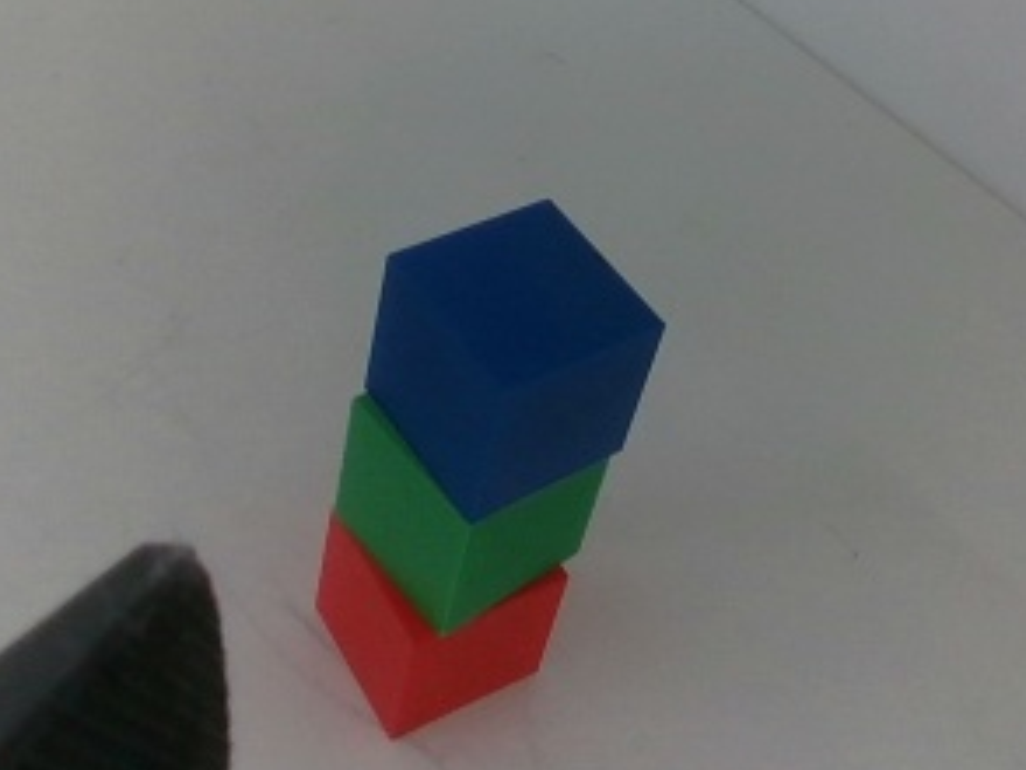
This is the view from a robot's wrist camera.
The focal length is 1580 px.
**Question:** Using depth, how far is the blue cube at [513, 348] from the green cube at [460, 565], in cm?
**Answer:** About 7.2 cm.

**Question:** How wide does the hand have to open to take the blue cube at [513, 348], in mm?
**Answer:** My estimate is 68 mm.

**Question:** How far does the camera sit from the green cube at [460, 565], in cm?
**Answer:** Estimated at 40.5 cm.

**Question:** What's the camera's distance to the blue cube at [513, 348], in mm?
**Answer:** Depth: 365 mm.

